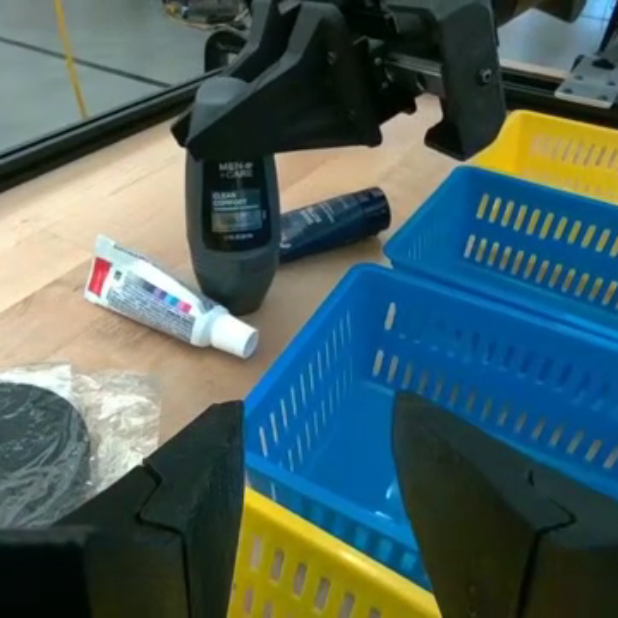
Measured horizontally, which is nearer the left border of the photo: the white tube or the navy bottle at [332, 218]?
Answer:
the white tube
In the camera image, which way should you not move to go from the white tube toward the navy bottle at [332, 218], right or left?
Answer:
left
